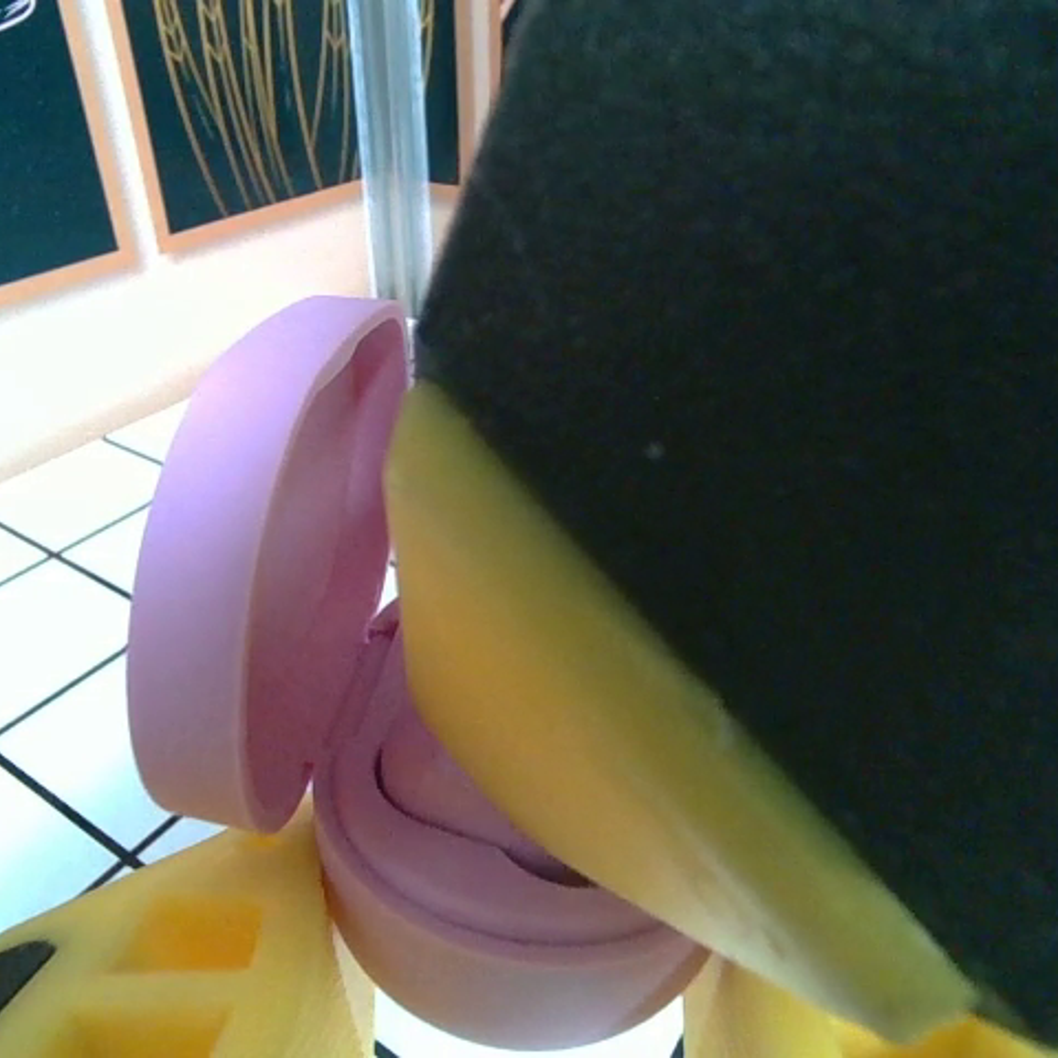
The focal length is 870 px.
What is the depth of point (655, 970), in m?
0.065
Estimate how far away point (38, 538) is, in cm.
49.8
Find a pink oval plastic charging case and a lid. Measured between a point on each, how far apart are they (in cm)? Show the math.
Pink oval plastic charging case: pixel (267, 673), depth ≈ 8.1 cm
Lid: pixel (223, 549), depth ≈ 5.4 cm
Gap across the image ≈ 1.3 cm
Depth gap = 8.1 - 5.4 = 2.7 cm
Total distance = √(gap across the image² + depth gap²) = √(1.3² + 2.7²) = 3.0 cm
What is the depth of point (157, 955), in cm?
6.6
